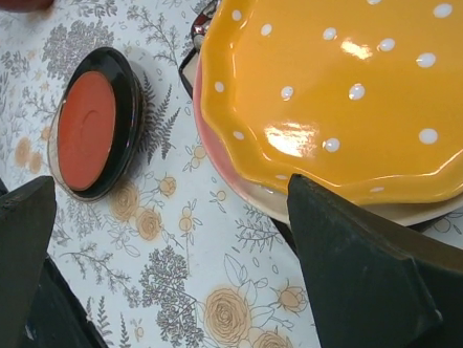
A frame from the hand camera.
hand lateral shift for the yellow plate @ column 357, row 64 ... 9.8 centimeters to the right
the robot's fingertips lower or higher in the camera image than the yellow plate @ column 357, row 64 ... lower
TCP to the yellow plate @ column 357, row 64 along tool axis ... 8.8 centimeters
